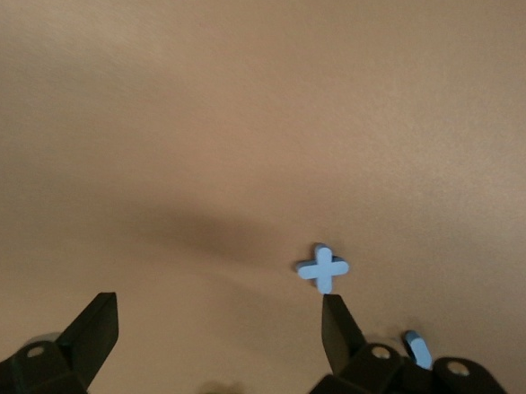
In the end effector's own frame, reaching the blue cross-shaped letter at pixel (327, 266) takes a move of six centimetres to the right, one centimetre up and four centimetres forward.
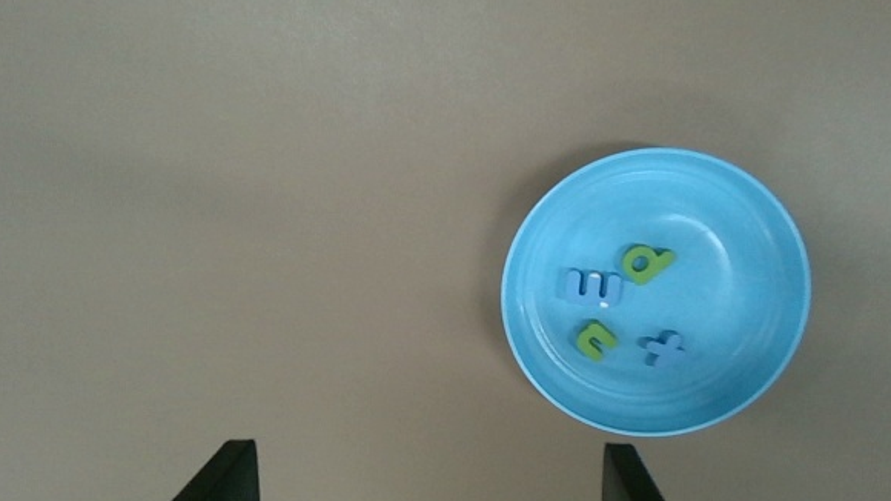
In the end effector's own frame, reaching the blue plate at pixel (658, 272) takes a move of fourteen centimetres to the right, three centimetres up and twenty-five centimetres forward.
